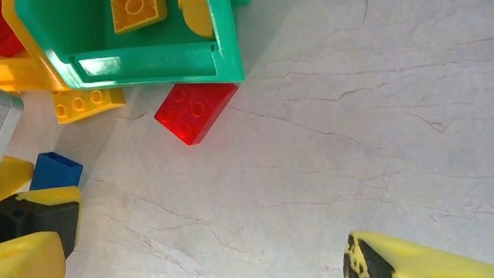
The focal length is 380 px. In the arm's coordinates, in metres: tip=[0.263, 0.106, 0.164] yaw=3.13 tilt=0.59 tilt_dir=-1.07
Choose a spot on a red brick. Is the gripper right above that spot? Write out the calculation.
Red brick: at (195, 111)
Spot straight below the gripper: (277, 176)
Offset right in the picture ≈ -0.046 m
Offset up in the picture ≈ 0.041 m
Picture right, in the arm's axes = (cos(yaw), sin(yaw)) = (cos(3.13), sin(3.13)) = (-1.000, 0.012)
Picture up, in the arm's axes = (-sin(yaw), cos(yaw)) = (-0.012, -1.000)
Move = offset right × picture right + offset up × picture up = -0.046 × (-1.000, 0.012) + 0.041 × (-0.012, -1.000) = (0.046, -0.042) m
Target = tip + move = (0.263, 0.106) + (0.046, -0.042) = (0.309, 0.064) m
Length of the move = √(0.046² + (-0.042)²) = 0.062 m
Lined up (within 0.02 m)? 0.062 ≥ 0.02, so no
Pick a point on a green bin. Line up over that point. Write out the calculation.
Green bin: at (135, 61)
Spot straight below the gripper: (277, 176)
Offset right in the picture ≈ -0.078 m
Offset up in the picture ≈ 0.071 m
Picture right, in the arm's axes = (cos(yaw), sin(yaw)) = (cos(3.13), sin(3.13)) = (-1.000, 0.012)
Picture up, in the arm's axes = (-sin(yaw), cos(yaw)) = (-0.012, -1.000)
Move = offset right × picture right + offset up × picture up = -0.078 × (-1.000, 0.012) + 0.071 × (-0.012, -1.000) = (0.077, -0.072) m
Target = tip + move = (0.263, 0.106) + (0.077, -0.072) = (0.340, 0.034) m
Length of the move = √(0.077² + (-0.072)²) = 0.105 m
Lined up before moving (within 0.02 m)? 0.105 ≥ 0.02, so no
